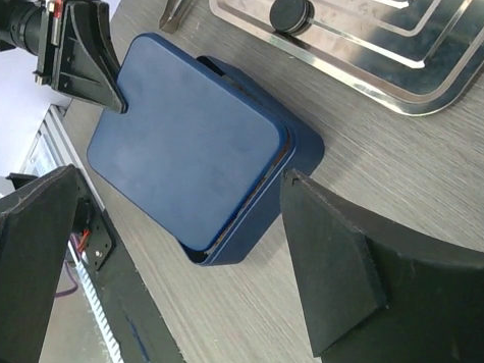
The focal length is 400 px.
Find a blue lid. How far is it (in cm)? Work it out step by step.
Location: (194, 145)
Edge pixels: (129, 108), (249, 194)
Apparent size = √((249 − 129)² + (194 − 108)²) = 148 px
True size ≈ 15.1 cm
Distance = focal length × true size ÷ apparent size = 400 × 15.1 ÷ 148 = 40.8 cm
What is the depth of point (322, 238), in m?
0.10
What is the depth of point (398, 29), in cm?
36.9
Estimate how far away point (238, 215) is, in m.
0.40
